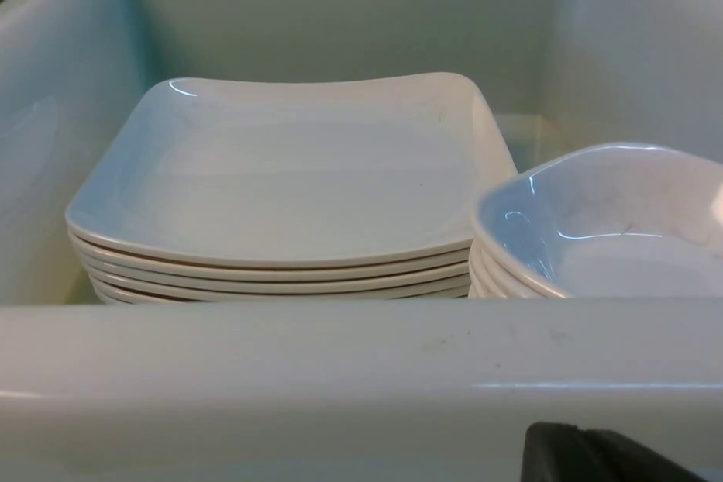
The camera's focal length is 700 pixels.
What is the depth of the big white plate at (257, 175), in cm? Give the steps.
Real size ~ 23.9 cm
Edges: (90, 177), (514, 167)
Apparent size = sqrt((514 - 90)**2 + (177 - 167)**2) = 424 px
Depth = focal length * real size / apparent size = 700 * 23.9 / 424 = 39.5 cm
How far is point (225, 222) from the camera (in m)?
0.379
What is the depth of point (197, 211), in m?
0.389
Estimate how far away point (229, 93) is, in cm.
50.2
